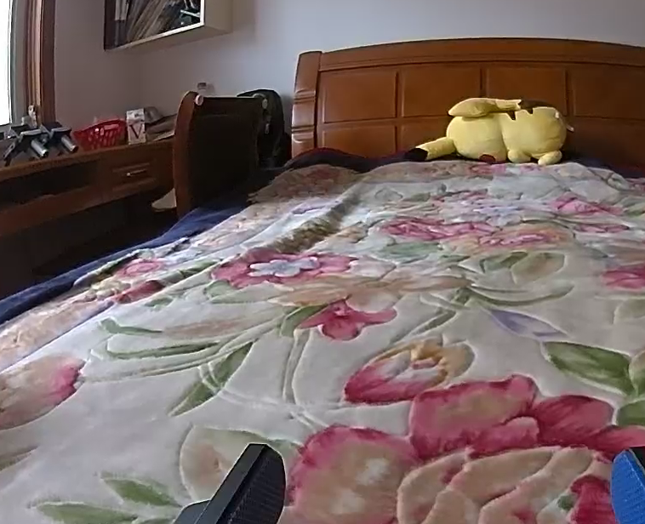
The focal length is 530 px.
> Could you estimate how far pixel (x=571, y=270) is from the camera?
Approximately 0.594 m.
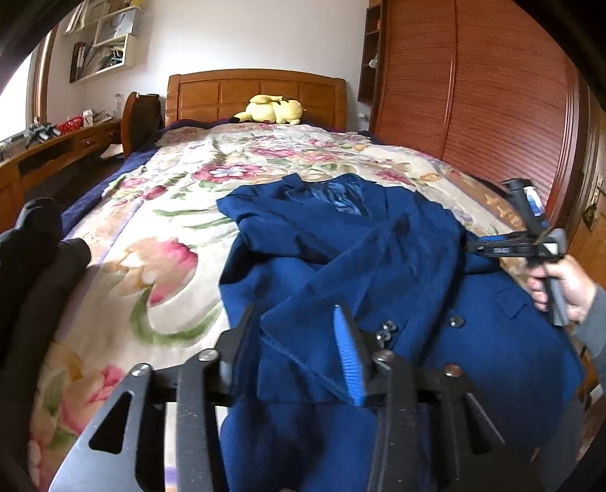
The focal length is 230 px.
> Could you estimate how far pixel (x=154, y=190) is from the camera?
Approximately 0.485 m.
